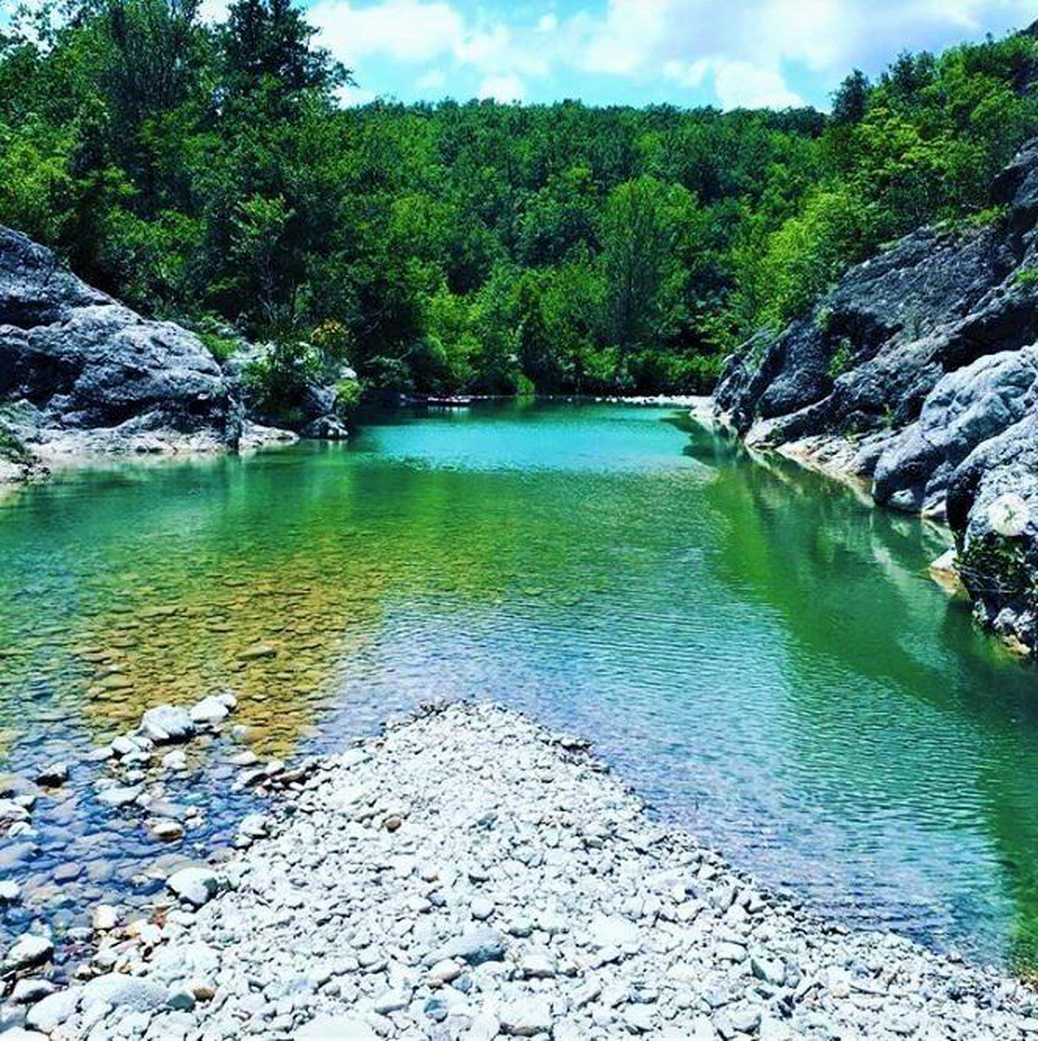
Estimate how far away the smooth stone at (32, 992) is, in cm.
806.2
